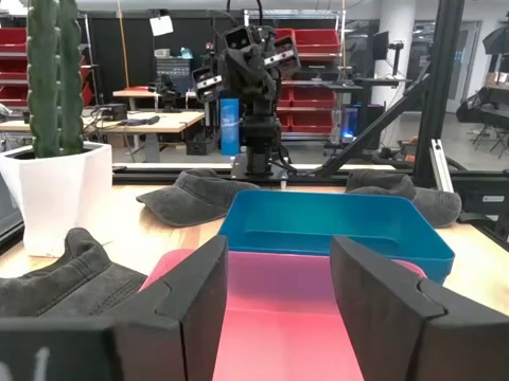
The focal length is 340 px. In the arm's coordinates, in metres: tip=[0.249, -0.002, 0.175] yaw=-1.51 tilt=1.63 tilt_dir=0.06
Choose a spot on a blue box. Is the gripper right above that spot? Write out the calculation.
Blue box: at (285, 222)
Going straight down, the gripper lands: below the image
Error right in the image ≈ 0.049 m
Error up in the image ≈ 0.409 m
Image right, in the arm's axes = (cos(yaw), sin(yaw)) = (cos(-1.51), sin(-1.51)) = (0.061, -0.998)
Image up, in the arm's axes = (-sin(yaw), cos(yaw)) = (0.998, 0.061)
Move = error right × image right + error up × image up = 0.049 × (0.061, -0.998) + 0.409 × (0.998, 0.061) = (0.411, -0.024) m
Target = tip + move = (0.249, -0.002) + (0.411, -0.024) = (0.660, -0.026) m
Distance to move = √(0.411² + (-0.024)²) = 0.412 m
Lined up (within 0.02 m)? 0.412 ≥ 0.02, so no
